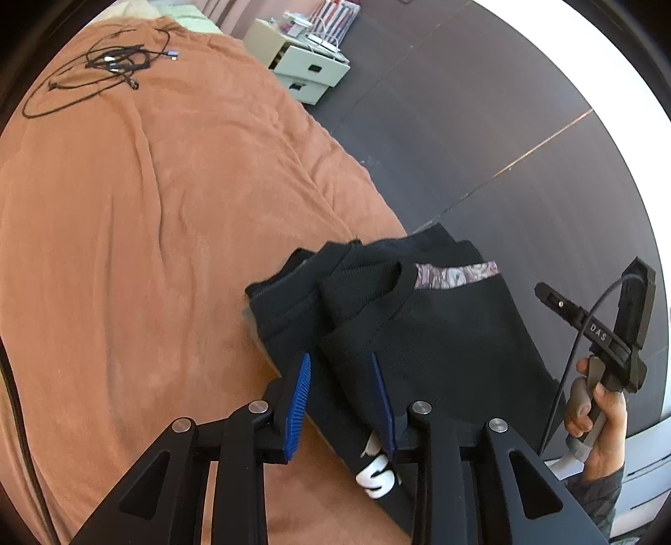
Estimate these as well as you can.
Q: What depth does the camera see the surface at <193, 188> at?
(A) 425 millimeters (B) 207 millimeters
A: B
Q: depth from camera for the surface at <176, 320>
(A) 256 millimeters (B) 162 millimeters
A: B
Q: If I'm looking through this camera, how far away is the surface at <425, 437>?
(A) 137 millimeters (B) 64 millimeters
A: B
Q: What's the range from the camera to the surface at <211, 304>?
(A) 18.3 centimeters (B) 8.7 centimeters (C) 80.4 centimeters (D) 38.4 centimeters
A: A
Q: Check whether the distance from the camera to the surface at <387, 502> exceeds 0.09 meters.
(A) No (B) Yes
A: B
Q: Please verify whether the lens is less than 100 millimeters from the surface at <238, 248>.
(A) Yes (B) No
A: B
